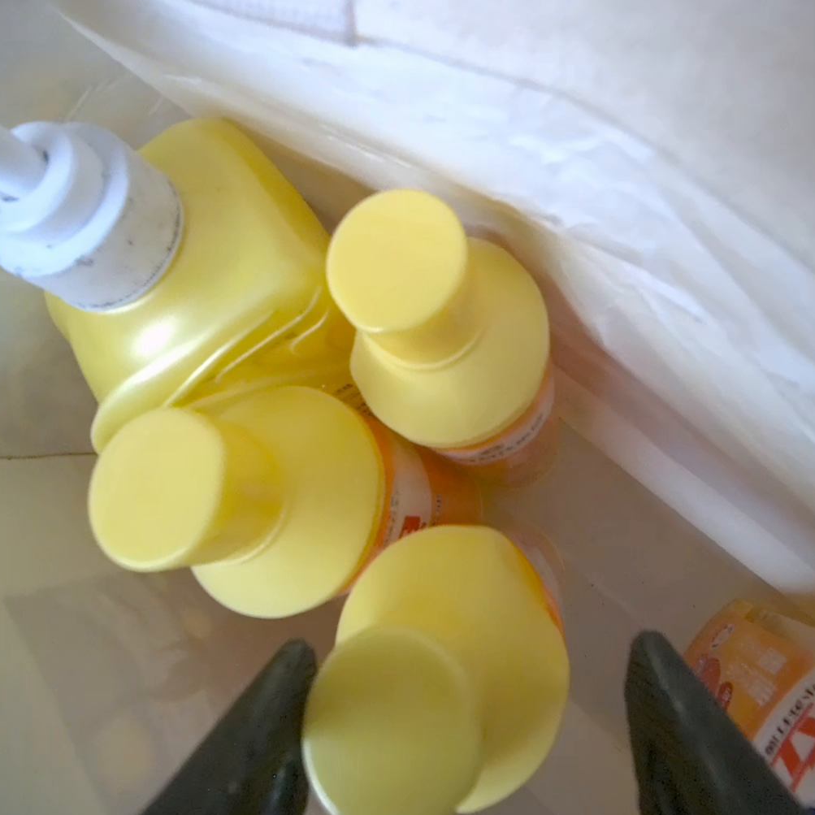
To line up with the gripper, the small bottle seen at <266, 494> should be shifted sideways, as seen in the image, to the right.
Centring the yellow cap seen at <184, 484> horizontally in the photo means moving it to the right.
